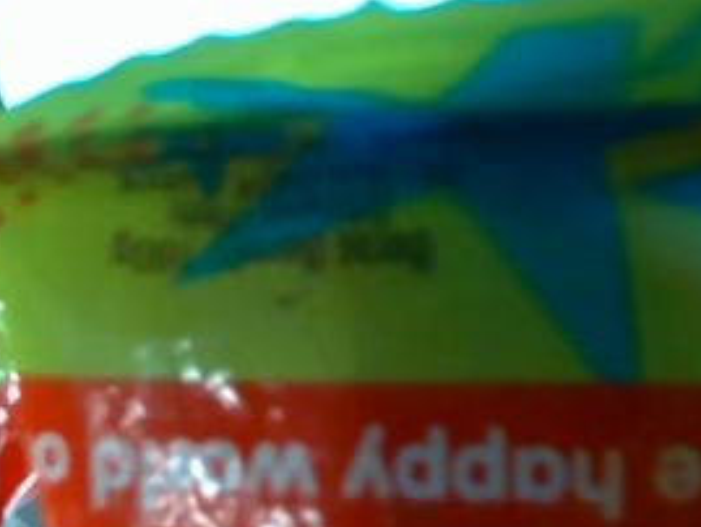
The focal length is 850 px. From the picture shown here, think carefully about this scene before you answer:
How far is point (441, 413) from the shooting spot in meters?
0.040

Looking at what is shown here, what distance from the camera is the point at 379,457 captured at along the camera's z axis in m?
0.039

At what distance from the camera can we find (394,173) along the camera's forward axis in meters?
0.042

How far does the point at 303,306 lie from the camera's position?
0.040 m

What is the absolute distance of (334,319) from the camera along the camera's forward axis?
0.040 metres

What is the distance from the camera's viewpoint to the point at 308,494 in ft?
0.129

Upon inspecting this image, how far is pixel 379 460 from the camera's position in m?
0.039

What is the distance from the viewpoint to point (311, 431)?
0.040 metres

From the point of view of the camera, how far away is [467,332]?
41 millimetres
